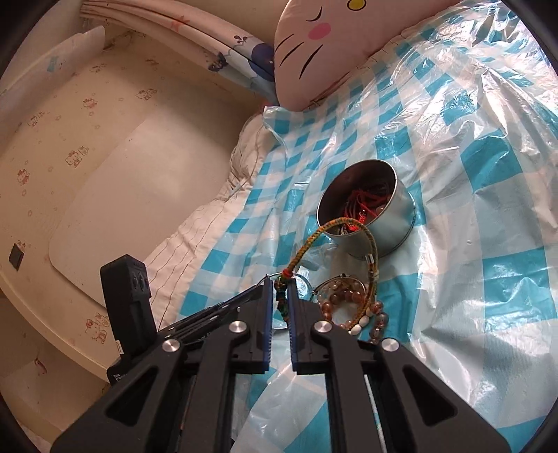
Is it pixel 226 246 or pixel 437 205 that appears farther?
pixel 226 246

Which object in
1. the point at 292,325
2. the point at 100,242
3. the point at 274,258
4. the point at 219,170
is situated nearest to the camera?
the point at 292,325

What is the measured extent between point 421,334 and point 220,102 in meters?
1.371

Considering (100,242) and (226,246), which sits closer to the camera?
(226,246)

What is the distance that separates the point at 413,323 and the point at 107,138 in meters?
1.179

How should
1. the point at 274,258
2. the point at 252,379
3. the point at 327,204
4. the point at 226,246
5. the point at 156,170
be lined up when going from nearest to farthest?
the point at 252,379, the point at 327,204, the point at 274,258, the point at 226,246, the point at 156,170

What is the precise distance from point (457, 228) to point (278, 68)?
91.0cm

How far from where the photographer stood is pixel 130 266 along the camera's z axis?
0.149 meters

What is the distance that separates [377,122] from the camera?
31.6 centimetres

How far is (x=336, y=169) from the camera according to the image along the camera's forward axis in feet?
1.094

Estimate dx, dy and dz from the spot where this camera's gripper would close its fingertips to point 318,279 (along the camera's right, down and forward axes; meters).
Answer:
(0.045, 0.019, 0.123)

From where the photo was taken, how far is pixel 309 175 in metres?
0.442

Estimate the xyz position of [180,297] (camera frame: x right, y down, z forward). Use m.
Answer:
(-0.214, 0.136, 0.413)

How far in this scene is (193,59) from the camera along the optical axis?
2.416 ft

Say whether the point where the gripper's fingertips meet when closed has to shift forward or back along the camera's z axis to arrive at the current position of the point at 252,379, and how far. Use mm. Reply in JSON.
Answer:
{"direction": "forward", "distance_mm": 56}

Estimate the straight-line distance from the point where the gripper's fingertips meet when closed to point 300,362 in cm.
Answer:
6.5

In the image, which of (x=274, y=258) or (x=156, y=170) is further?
(x=156, y=170)

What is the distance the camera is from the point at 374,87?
0.441 metres

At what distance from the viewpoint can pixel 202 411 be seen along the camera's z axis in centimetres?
4.0

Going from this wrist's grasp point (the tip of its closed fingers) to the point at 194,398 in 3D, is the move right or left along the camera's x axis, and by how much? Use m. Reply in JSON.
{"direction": "left", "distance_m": 0.025}

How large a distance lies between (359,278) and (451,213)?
111mm

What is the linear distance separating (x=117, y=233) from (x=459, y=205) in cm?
95.0

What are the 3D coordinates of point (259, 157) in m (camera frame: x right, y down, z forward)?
(-0.074, -0.275, 0.737)

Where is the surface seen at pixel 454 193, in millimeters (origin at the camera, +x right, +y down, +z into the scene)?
(154, -36, 140)

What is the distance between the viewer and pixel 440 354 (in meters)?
0.086

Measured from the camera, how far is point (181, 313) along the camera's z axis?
39.3cm

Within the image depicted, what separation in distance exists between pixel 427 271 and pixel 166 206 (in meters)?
0.899
